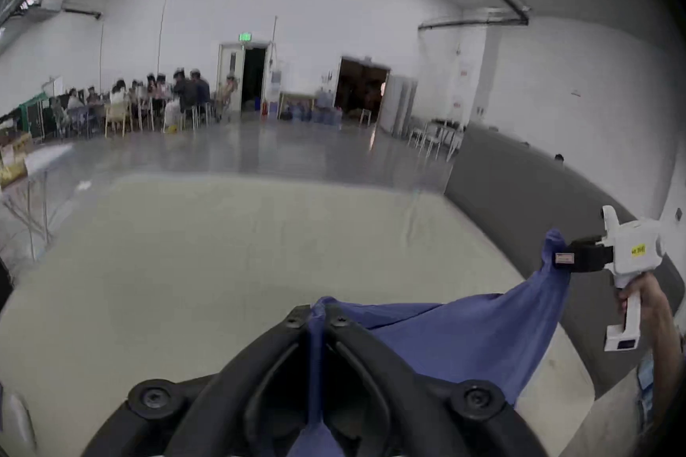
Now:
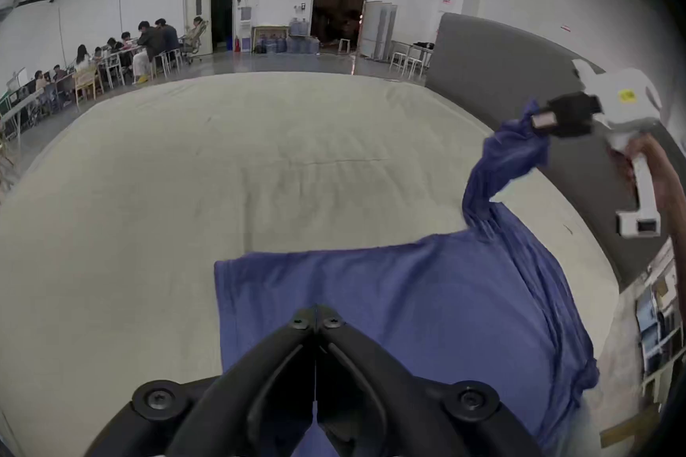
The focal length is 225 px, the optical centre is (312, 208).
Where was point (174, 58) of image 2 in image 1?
[204, 112]
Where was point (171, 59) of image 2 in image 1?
[201, 112]
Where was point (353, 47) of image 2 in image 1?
[374, 119]
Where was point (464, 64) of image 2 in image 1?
[482, 182]
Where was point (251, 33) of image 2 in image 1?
[279, 98]
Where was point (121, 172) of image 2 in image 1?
[166, 315]
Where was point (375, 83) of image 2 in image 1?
[397, 204]
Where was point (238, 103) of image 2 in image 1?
[269, 240]
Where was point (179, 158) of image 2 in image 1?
[221, 319]
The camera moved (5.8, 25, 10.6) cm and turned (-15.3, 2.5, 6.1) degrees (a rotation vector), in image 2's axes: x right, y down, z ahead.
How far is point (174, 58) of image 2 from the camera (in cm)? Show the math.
Match in image 1: (204, 112)
Lens distortion: too large to triangulate
Depth by eye: about 351.2 cm
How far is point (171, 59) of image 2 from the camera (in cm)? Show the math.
Match in image 1: (201, 112)
Lens distortion: too large to triangulate
Depth by eye: about 344.4 cm
